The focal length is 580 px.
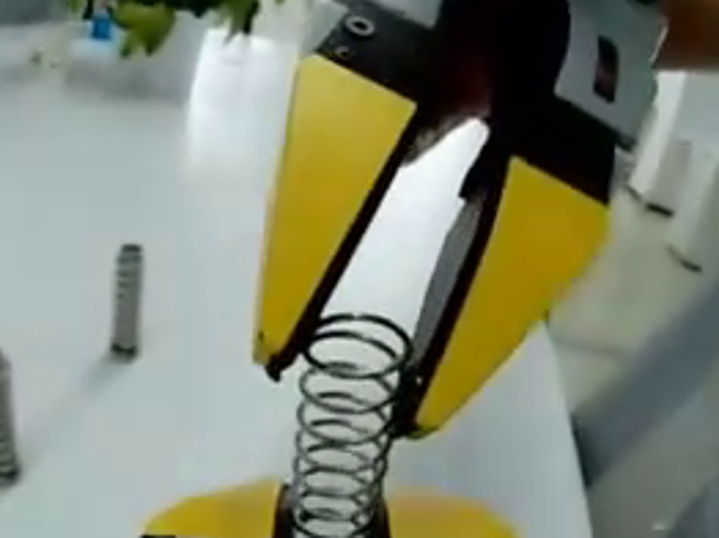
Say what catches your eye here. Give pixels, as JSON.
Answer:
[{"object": "loose coil spring", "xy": [347, 424]}]

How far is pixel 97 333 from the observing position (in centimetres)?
27.6

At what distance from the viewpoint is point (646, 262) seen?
337.3cm

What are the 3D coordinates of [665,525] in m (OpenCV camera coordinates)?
(0.158, 0.137, 0.252)

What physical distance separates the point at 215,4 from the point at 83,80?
0.236 metres

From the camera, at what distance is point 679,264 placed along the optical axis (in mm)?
3469

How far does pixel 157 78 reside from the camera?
749mm

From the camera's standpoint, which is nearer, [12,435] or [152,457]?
[12,435]

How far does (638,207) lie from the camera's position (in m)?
4.619

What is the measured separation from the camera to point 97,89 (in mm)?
749

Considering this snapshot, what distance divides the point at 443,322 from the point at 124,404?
201 mm

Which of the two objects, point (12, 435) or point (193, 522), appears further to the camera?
point (12, 435)

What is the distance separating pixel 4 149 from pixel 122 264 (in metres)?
0.334

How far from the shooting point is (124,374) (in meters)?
0.256

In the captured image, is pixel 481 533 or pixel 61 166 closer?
pixel 481 533

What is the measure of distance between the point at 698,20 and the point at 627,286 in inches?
115.85

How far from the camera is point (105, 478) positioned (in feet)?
0.651

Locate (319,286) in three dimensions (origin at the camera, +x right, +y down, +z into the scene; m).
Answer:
(-0.005, 0.002, 0.078)
